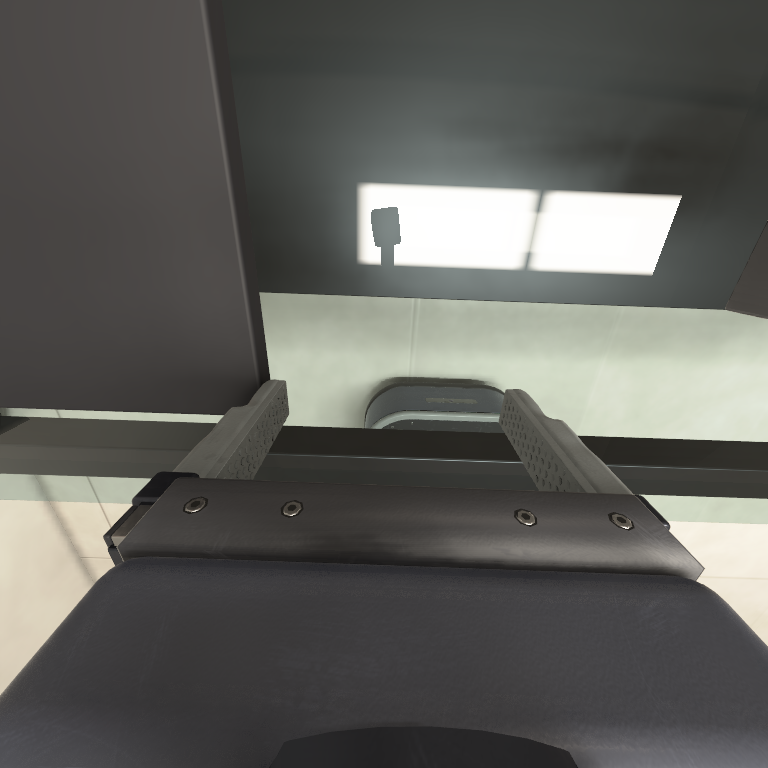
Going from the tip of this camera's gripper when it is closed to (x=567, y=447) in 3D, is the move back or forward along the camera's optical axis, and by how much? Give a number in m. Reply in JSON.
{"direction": "back", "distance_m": 0.050}

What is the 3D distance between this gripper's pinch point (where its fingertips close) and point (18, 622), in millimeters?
1898

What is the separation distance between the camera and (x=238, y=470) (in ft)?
0.356

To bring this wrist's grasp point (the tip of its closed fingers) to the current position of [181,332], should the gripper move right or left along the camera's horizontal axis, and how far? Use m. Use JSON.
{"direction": "left", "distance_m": 0.097}

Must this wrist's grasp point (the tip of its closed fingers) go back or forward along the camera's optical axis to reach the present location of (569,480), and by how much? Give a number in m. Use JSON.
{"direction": "back", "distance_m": 0.061}

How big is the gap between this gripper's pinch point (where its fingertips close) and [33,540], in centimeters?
180.2

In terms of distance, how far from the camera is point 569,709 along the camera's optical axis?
40 millimetres

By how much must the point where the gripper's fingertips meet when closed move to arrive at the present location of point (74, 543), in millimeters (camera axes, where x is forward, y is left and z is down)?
(1199, 1343, 680)

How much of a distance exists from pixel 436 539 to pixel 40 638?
80.76 inches

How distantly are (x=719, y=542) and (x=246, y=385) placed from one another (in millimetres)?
2005

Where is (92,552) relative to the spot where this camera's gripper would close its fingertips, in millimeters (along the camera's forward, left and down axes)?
(1223, 1287, 731)

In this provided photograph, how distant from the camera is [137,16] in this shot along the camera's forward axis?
0.099 m

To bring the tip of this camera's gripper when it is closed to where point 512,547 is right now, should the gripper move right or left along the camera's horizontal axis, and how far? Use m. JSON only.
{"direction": "right", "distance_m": 0.019}

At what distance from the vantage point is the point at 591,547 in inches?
2.44

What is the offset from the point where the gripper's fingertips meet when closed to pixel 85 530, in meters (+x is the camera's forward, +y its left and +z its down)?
(1.165, 1.263, 0.608)

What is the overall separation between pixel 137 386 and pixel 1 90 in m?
0.112

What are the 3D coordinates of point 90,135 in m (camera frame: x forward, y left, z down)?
(0.112, 0.104, -0.088)

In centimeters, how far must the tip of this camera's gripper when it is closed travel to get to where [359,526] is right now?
10.2

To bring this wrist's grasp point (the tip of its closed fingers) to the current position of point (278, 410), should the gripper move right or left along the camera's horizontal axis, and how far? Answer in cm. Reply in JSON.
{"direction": "left", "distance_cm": 5.5}

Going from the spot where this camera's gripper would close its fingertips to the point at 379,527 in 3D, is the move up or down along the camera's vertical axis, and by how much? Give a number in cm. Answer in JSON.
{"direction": "down", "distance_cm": 2.0}
